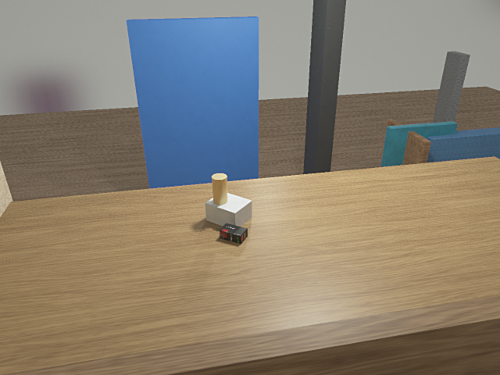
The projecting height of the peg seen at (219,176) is 6 centimeters.
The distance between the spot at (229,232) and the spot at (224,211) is 6 centimeters.
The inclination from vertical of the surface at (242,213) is 1 deg.
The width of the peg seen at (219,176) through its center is 3 centimeters.
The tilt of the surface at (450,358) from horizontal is 90 deg.
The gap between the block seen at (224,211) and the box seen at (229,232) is 1 centimeter.
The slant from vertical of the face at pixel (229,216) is 0 deg.
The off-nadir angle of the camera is 63 deg.
